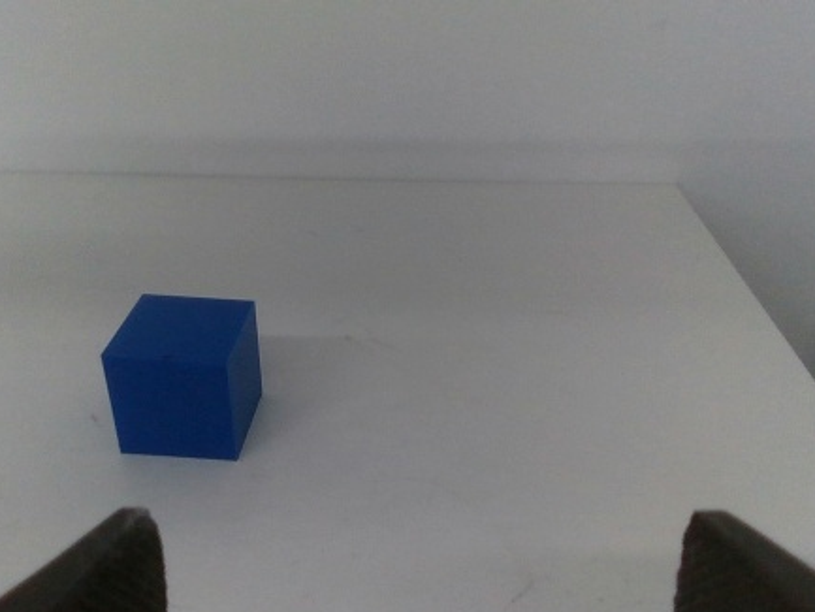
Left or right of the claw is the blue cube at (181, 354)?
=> left
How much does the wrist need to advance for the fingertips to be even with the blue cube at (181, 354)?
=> 21.3 centimetres from the fingertips.
